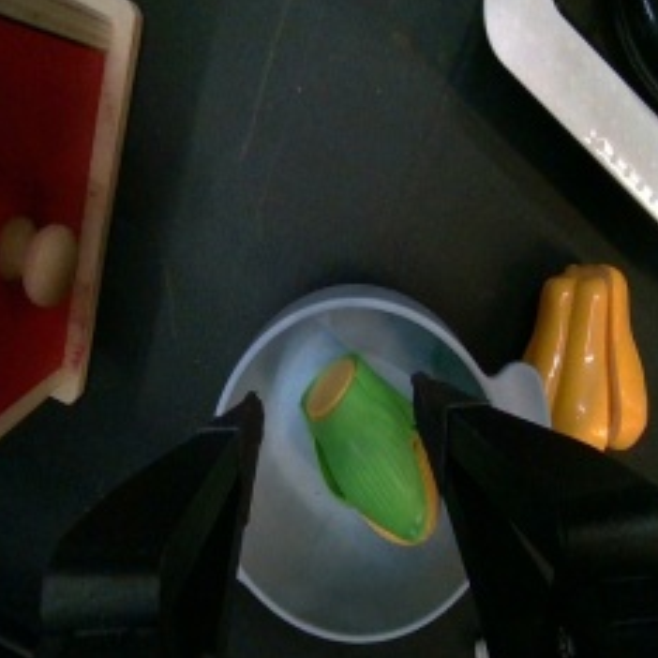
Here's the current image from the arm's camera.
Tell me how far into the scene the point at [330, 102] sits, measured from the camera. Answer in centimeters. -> I'd say 18.3 cm.
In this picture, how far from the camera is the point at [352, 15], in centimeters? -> 17.3 cm.
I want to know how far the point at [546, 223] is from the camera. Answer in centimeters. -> It's roughly 18.7 cm from the lens.
